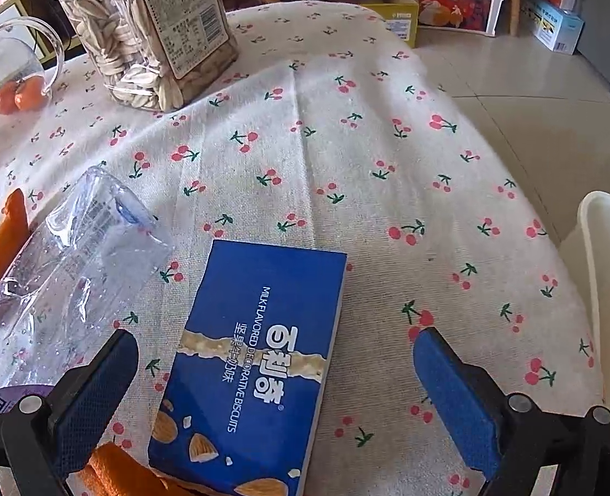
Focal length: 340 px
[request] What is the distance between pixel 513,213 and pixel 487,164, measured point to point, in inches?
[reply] 1.3 inches
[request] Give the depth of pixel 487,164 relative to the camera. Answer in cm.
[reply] 17.3 centimetres
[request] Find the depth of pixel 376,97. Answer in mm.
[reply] 198 millimetres
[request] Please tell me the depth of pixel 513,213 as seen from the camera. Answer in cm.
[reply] 15.7 centimetres
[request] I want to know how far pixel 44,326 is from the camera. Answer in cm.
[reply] 13.8 centimetres
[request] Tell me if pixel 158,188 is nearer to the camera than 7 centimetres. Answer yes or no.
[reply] No
